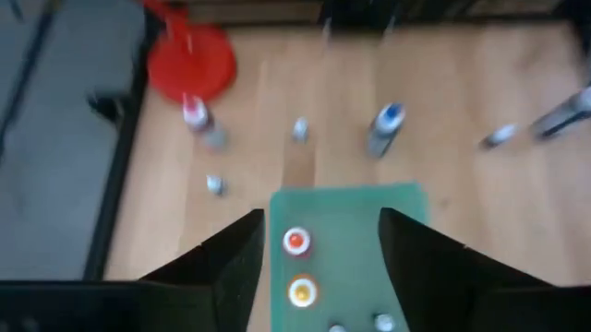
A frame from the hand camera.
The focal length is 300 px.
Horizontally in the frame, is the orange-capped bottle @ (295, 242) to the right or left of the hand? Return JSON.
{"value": "left"}
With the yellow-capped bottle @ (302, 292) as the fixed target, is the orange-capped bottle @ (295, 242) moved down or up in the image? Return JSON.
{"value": "down"}
